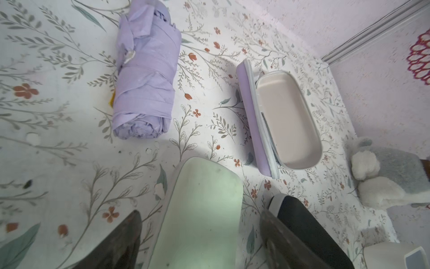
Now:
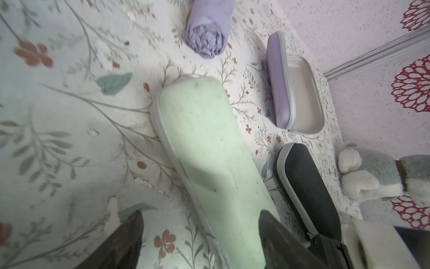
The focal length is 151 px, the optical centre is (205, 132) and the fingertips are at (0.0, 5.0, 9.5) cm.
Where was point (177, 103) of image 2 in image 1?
out of view
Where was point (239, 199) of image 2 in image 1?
out of view
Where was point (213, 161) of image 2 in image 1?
out of view
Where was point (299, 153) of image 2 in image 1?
[292, 210]
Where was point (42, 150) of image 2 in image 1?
out of view
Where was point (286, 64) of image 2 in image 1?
[257, 106]
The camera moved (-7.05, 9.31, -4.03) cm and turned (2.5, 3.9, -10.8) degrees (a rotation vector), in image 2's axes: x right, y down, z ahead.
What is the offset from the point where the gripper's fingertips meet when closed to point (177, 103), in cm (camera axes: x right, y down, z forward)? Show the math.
In image 1: out of view, so can't triangulate
Estimated depth ≈ 12.1 cm
Right of the camera = (x − centre x) × depth / focal length = (177 − 205) × 12.1 / 151 = -2.2 cm
Down from the camera = (y − centre y) × depth / focal length = (103 − 132) × 12.1 / 151 = -2.3 cm
Offset = (right, down, depth) − fingertips = (-2.2, -2.3, 12.1) − (0.0, 5.0, 9.5) = (-2.2, -7.3, 2.6) cm
Between the fingers? no
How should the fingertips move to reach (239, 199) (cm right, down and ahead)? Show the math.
In image 1: out of view, so can't triangulate
Estimated depth ≈ 13.3 cm
Right of the camera ≈ 3.0 cm
Down from the camera ≈ 5.5 cm
Offset = (right, down, depth) − fingertips = (3.0, 5.5, 13.3) − (0.0, 5.0, 9.5) = (3.0, 0.5, 3.8) cm
Between the fingers? no
